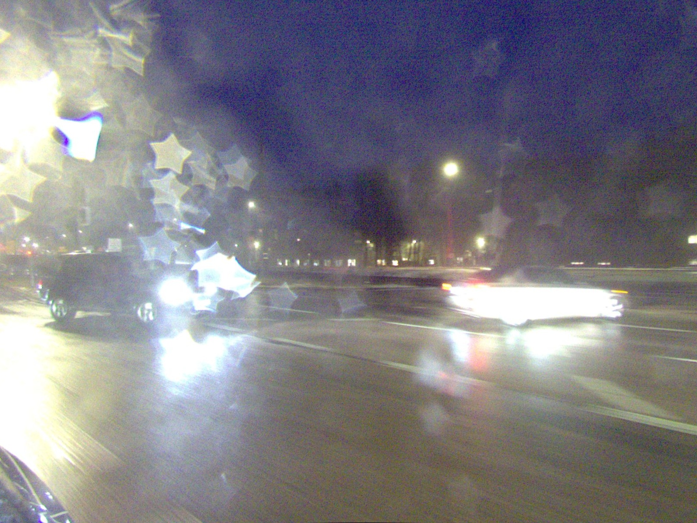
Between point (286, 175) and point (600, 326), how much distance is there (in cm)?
2553

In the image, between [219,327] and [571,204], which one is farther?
[571,204]

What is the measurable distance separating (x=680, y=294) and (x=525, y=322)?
37.8 feet

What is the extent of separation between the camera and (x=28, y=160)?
77.6ft

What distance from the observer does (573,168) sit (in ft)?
149

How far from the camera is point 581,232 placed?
46.8 meters

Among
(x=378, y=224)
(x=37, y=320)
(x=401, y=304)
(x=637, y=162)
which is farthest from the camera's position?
(x=378, y=224)

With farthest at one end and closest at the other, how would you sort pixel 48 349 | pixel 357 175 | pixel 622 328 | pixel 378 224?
pixel 357 175
pixel 378 224
pixel 622 328
pixel 48 349

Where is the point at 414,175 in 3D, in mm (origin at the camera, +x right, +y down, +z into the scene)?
(10173, -12682, 65802)

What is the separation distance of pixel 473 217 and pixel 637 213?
17.8 m

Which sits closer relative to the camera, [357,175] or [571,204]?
[571,204]

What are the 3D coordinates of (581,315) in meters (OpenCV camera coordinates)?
(5.69, 1.28, 10.37)

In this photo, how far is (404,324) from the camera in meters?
10.6

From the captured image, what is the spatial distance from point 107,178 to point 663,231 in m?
55.4

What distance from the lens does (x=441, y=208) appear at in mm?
57616

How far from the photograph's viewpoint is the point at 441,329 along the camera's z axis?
379 inches

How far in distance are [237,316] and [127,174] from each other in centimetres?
4011

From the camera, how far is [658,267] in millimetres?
37224

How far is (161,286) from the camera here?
1052 centimetres

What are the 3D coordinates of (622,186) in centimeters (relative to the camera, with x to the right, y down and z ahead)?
(3513, -937, 5419)

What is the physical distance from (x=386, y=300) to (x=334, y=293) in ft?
14.5

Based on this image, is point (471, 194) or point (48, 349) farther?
point (471, 194)

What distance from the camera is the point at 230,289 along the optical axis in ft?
79.1
